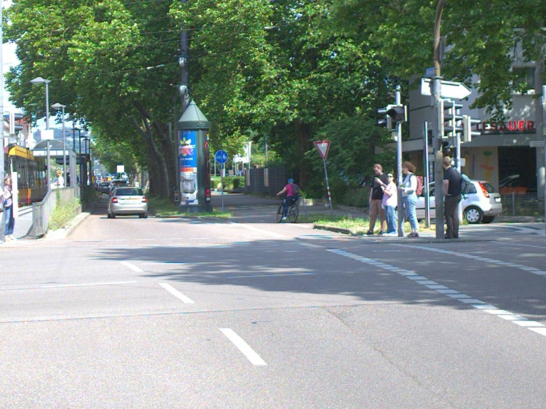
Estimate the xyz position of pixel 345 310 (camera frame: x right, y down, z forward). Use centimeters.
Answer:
(85, 123, 1880)

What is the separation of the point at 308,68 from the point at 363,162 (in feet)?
40.3

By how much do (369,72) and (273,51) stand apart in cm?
488

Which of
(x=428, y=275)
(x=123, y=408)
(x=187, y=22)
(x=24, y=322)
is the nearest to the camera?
(x=123, y=408)

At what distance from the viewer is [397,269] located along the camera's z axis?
2533cm

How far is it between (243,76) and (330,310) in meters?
60.0

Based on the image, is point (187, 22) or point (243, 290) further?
point (187, 22)

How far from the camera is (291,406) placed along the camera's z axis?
11388 mm

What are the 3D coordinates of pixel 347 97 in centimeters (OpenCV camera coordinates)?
(368, -522, 7927)

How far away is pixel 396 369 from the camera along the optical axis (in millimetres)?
13474

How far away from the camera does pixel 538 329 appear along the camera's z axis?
1684 cm

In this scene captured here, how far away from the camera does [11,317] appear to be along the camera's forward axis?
17.9m

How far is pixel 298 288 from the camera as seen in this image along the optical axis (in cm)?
2174

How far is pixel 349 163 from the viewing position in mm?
69429

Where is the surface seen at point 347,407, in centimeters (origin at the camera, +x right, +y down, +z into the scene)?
(53, 143, 1146)

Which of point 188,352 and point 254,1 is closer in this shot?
point 188,352

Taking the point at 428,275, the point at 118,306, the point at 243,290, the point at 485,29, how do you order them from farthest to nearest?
1. the point at 485,29
2. the point at 428,275
3. the point at 243,290
4. the point at 118,306

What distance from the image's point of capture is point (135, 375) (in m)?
13.0

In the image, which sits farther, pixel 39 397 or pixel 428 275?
pixel 428 275

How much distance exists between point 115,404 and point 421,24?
150 feet

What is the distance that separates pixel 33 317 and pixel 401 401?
287 inches

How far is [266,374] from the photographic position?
13198 mm

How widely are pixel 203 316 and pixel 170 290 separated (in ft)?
10.8
